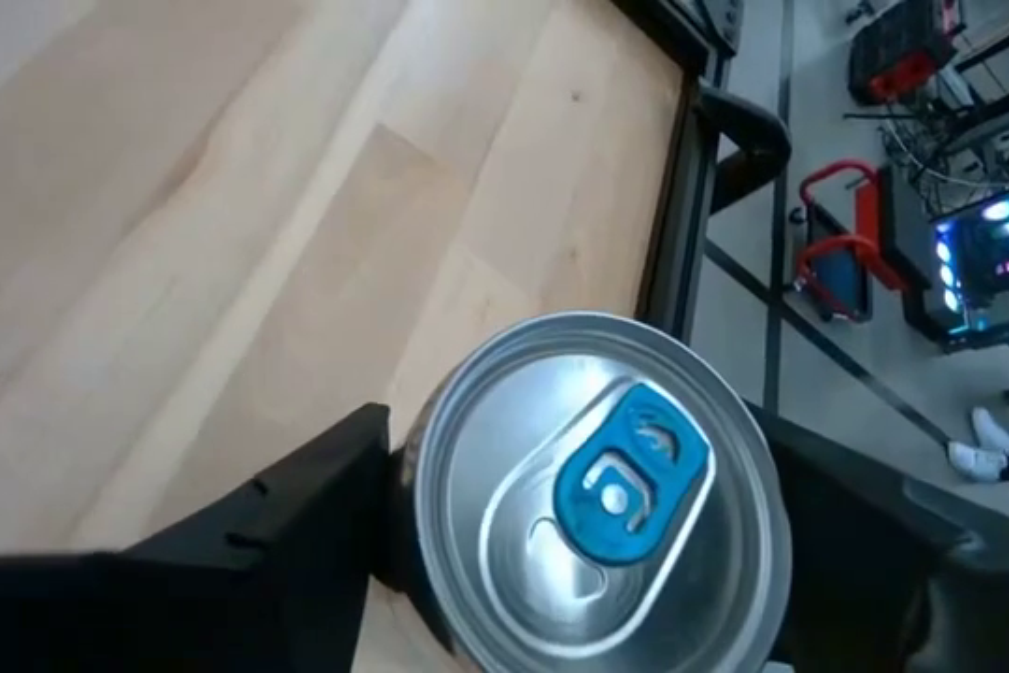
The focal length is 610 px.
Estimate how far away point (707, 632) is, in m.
0.087
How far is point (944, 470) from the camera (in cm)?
232.2
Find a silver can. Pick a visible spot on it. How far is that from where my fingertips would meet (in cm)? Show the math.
Where the fingertips would meet: pixel (547, 441), depth: about 10.9 cm
Silver can: pixel (591, 479), depth: about 9.4 cm
Forward = object depth - fingertip depth = 9.4 - 10.9 = -1.5 cm
Right of the fingertips: about 0.5 cm
Down from the fingertips: about 0.3 cm
Distance = sqrt(forward^2 + right^2 + down^2) = sqrt((-1.5)^2 + 0.5^2 + 0.3^2) = 1.6 cm
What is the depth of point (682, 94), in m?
0.381
